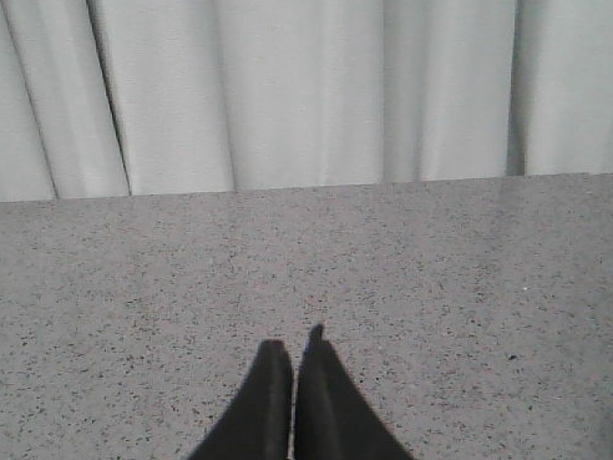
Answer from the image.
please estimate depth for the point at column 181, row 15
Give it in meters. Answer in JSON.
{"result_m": 0.538}
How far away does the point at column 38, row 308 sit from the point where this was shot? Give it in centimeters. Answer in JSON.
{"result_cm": 46.1}
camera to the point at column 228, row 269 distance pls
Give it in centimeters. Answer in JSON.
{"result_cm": 50.5}
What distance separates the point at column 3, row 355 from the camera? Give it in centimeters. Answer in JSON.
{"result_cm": 41.8}
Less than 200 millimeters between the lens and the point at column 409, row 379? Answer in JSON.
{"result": false}
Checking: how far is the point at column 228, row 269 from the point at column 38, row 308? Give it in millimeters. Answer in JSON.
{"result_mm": 146}
